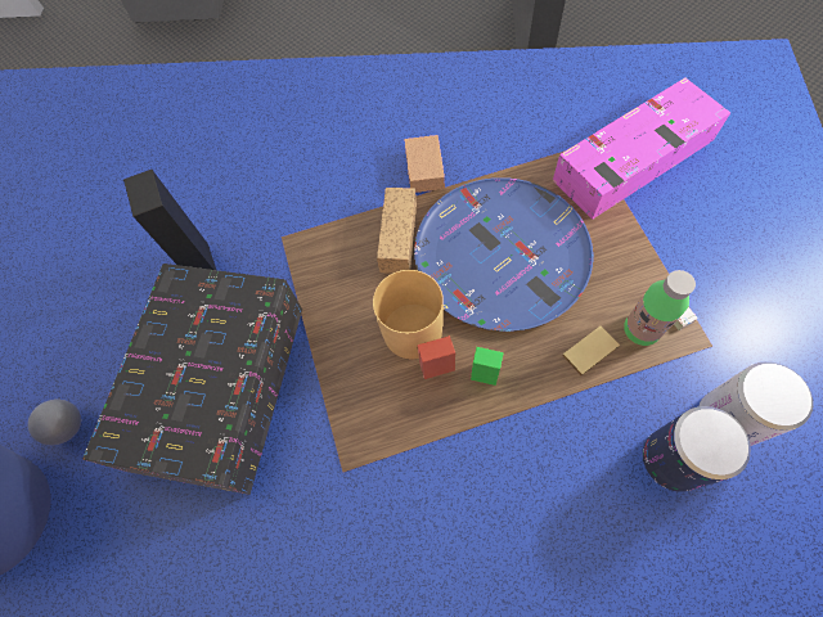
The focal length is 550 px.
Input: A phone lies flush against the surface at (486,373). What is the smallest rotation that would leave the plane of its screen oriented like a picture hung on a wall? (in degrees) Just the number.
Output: 0
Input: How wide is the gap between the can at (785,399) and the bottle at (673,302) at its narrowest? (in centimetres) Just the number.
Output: 8.5
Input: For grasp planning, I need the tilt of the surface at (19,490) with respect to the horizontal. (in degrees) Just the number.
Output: 81
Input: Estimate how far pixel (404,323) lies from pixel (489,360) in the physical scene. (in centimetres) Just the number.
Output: 14.5
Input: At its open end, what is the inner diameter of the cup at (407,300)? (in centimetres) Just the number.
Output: 8.2
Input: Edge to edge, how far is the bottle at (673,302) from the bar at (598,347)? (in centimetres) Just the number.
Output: 1.9
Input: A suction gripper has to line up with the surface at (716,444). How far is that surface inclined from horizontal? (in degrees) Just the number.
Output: 0
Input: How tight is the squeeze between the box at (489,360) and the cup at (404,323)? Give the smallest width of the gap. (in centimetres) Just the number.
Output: 5.2
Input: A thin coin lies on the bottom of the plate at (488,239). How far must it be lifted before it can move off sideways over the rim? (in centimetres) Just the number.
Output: 1.3
